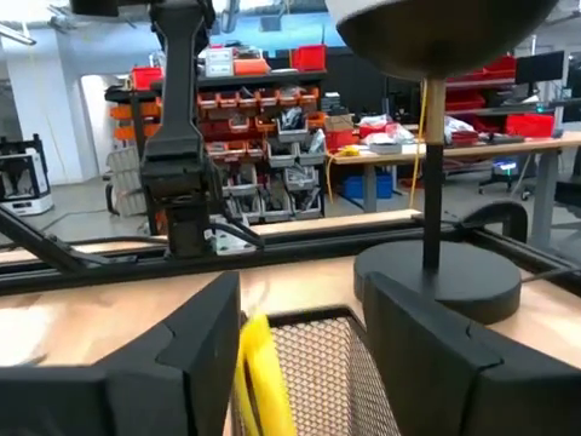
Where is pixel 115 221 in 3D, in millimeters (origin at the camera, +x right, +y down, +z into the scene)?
(-1684, 29, 3627)

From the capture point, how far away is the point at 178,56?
495 mm

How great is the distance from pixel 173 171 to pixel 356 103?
159.06 inches

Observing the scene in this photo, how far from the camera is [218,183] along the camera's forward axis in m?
0.479

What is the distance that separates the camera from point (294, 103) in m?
1.985

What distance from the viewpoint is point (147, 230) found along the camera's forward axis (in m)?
2.511

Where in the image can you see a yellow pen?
(263, 371)

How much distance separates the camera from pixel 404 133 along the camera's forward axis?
2314 mm

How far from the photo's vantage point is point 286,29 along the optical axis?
15.179ft

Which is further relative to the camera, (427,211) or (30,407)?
(427,211)

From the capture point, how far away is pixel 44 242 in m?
0.431

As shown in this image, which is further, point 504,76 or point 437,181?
point 504,76

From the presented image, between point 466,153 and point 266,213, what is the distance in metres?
1.099

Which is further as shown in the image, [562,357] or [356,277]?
[356,277]

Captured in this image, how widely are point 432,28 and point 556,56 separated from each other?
4.570 metres

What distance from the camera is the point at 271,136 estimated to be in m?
2.030

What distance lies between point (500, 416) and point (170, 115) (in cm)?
46.9

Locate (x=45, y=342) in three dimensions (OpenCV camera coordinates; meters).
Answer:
(-0.221, 0.112, 0.332)
